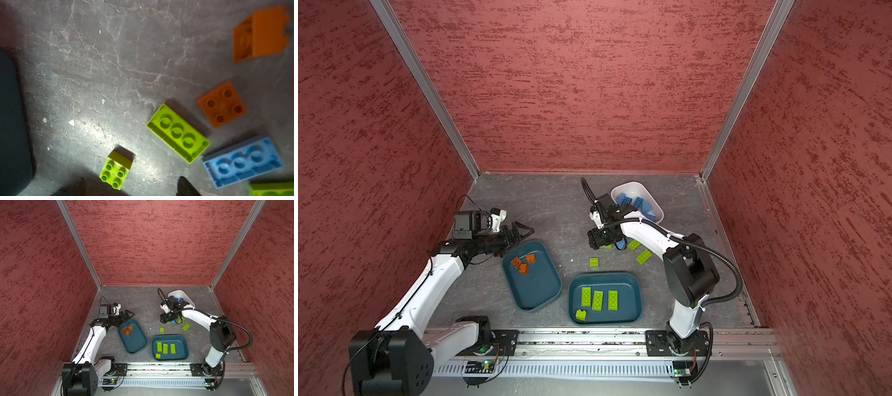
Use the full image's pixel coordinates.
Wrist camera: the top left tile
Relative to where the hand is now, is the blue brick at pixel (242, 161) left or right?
From what I can see, right.
